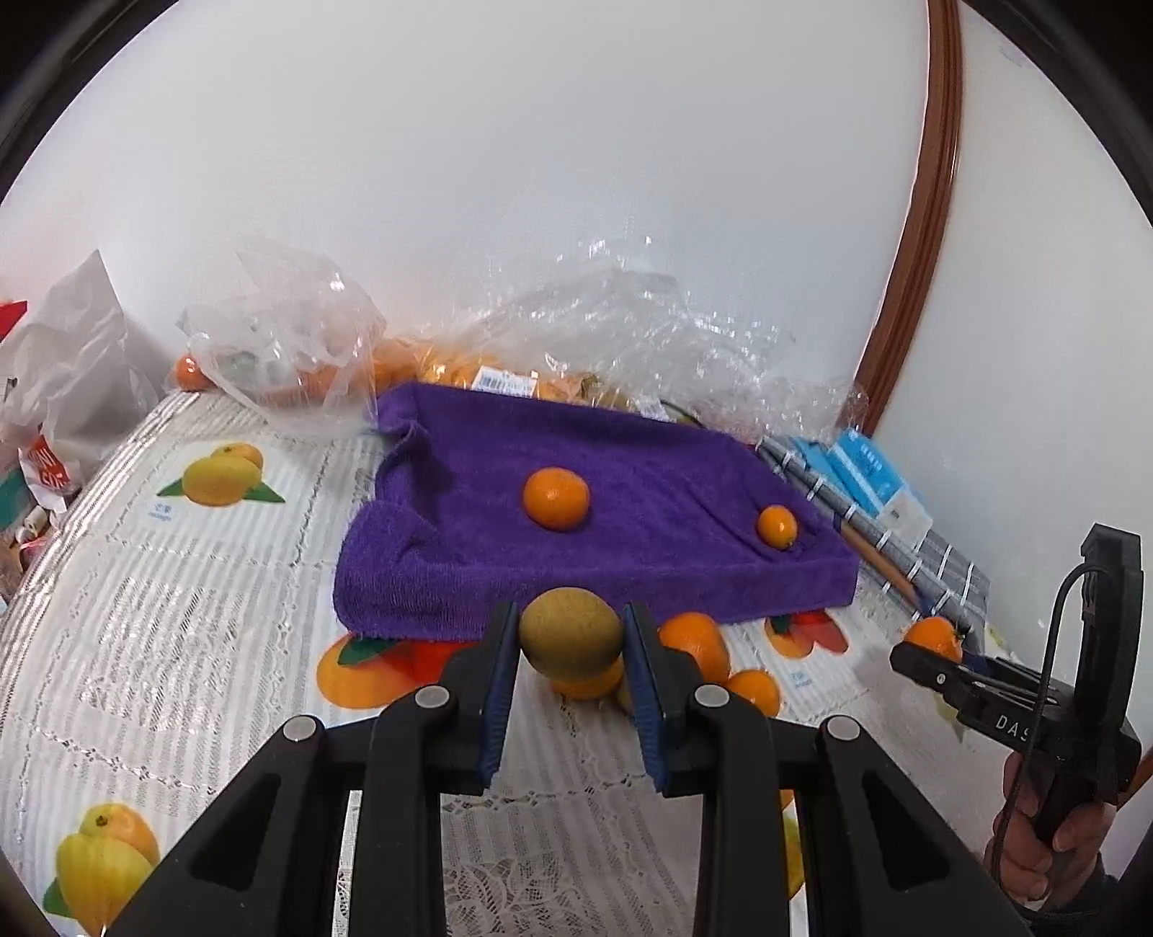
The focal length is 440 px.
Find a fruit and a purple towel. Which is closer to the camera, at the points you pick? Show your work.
Fruit: at (570, 632), depth ~ 10.7 cm
Purple towel: at (466, 541), depth ~ 23.9 cm
Compare the depths: 10.7 < 23.9
Answer: fruit
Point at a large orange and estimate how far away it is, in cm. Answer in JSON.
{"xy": [935, 636], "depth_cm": 17.8}
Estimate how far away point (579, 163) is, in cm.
38.5
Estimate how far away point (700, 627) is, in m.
0.189
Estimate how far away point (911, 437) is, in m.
0.603
